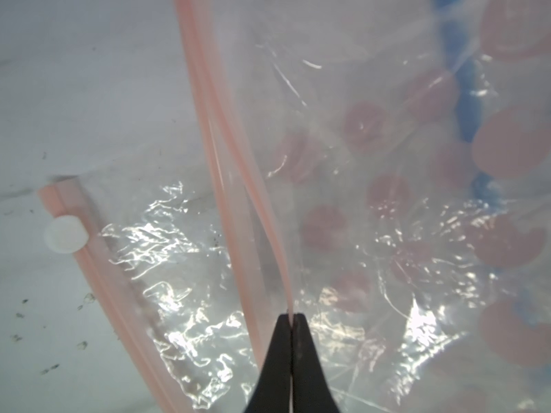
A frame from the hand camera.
width across the white slider: 18 mm
depth of the white slider: 107 mm
